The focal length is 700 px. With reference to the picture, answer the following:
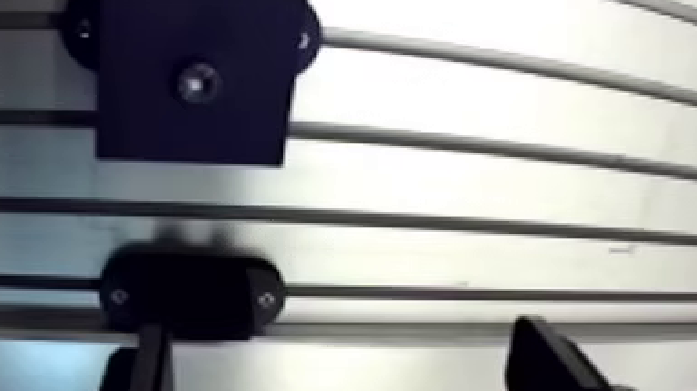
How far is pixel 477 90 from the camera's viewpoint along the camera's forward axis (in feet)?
1.19

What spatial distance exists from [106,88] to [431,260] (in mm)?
229

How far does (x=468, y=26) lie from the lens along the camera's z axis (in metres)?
0.34

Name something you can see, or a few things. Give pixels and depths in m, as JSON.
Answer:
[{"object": "black block", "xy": [165, 19], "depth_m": 0.239}, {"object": "low black oval mount", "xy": [190, 293], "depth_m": 0.372}]

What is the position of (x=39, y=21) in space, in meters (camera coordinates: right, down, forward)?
(-0.139, -0.084, 0.294)

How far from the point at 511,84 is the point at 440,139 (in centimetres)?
4.9

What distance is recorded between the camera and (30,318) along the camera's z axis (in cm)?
36.7

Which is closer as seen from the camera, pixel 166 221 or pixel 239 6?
pixel 239 6

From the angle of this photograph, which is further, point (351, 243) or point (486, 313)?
point (486, 313)

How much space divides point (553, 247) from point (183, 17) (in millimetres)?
283

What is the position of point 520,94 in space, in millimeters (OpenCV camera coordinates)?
(94, -55, 370)

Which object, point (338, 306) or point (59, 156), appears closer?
point (59, 156)

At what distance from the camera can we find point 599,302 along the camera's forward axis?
467mm

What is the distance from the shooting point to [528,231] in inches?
16.61

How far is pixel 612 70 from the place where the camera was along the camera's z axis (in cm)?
37.4

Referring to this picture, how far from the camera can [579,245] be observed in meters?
0.43

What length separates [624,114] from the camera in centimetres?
39.1

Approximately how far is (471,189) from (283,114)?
0.520 ft
